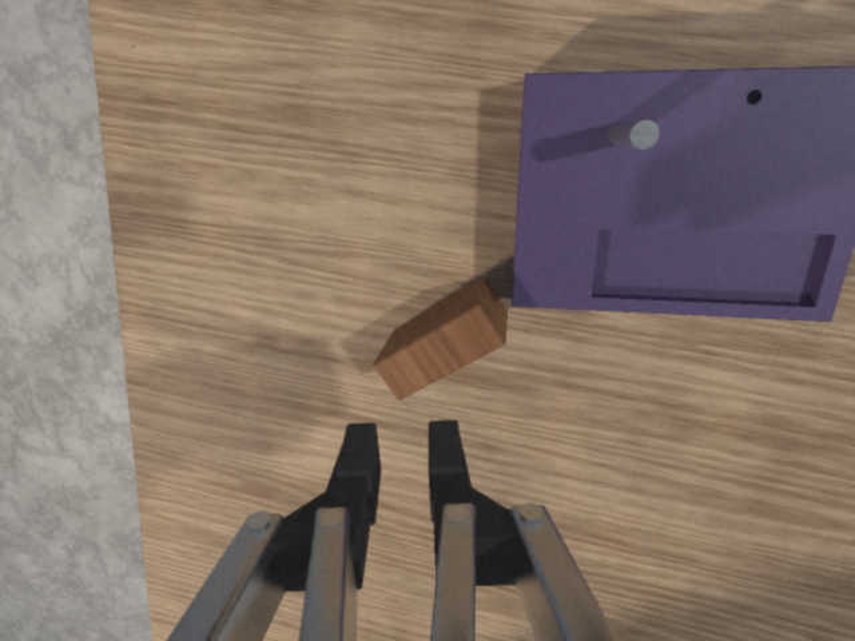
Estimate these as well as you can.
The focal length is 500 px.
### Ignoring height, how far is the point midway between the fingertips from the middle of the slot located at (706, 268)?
4 in.

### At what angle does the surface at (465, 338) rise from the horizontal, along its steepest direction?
0°.

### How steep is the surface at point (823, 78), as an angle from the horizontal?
0°.

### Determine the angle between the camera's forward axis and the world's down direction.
23°.

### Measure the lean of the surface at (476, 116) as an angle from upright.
90°.

